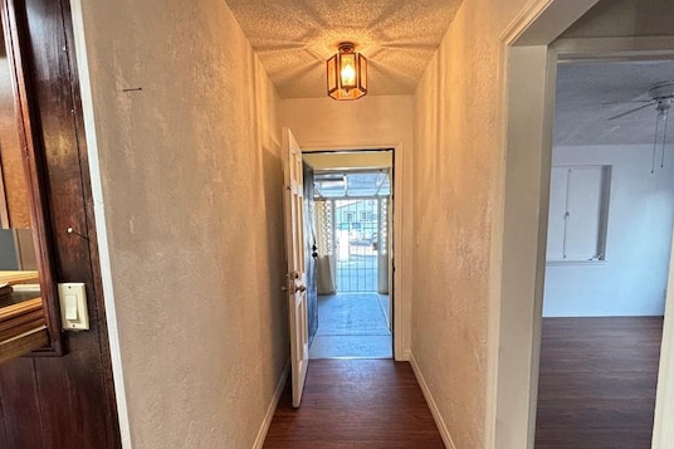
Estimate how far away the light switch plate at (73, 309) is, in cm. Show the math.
Edges: (71, 282), (75, 330)
Real span: about 11.6 cm
Apparent span = sqrt((75 - 71)^2 + (330 - 282)^2) = 48 px
Focal length: about 350 px
Distance = focal length * real span / apparent span = 350 * 11.6 / 48 = 84.6 cm
